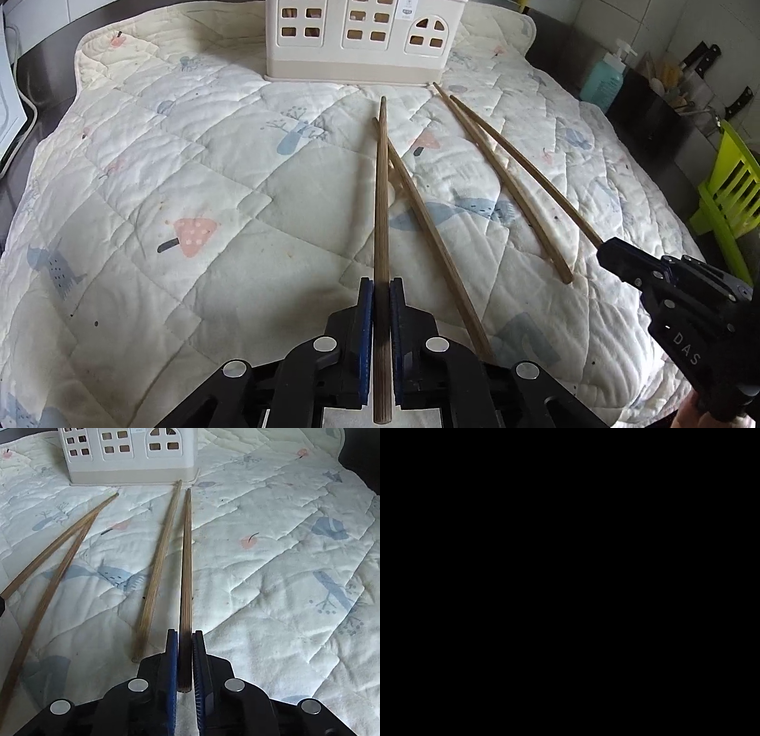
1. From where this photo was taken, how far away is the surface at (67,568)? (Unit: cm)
20 centimetres
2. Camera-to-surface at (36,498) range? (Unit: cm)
31 centimetres
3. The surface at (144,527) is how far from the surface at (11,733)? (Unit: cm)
21 centimetres
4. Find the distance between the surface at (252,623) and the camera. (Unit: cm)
16 centimetres
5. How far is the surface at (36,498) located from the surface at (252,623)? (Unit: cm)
34 centimetres
